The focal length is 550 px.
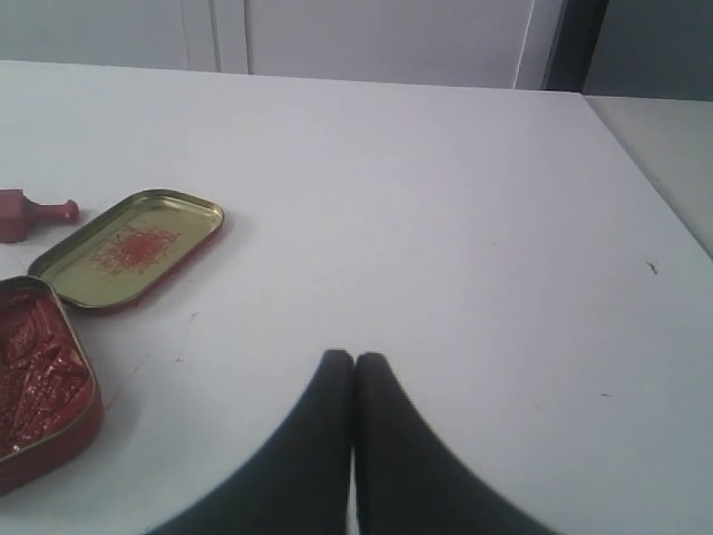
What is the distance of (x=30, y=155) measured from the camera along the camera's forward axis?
1.649 feet

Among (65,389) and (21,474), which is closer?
(21,474)

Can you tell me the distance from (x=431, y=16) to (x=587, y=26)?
24.7 cm

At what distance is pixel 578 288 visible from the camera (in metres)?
0.386

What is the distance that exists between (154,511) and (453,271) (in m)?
0.239

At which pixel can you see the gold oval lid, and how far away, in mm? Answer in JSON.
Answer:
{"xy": [128, 246], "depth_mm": 398}

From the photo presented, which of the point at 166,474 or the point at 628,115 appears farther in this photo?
the point at 628,115

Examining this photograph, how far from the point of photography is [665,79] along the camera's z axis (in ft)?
2.893

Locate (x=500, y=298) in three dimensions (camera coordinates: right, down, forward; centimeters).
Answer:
(9.9, 3.7, 37.5)

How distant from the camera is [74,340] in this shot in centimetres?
30.3

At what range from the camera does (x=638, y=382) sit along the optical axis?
0.322 meters

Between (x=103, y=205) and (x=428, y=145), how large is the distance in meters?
0.302

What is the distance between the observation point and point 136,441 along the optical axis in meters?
0.280

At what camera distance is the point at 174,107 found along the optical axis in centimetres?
59.8

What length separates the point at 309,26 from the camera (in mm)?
915

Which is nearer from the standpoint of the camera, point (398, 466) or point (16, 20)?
point (398, 466)

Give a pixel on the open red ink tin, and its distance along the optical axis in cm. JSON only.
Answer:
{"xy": [39, 375], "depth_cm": 29.0}

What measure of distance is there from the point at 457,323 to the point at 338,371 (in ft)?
0.859

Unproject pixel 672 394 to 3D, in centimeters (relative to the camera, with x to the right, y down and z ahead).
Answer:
(18.1, 8.6, 31.6)
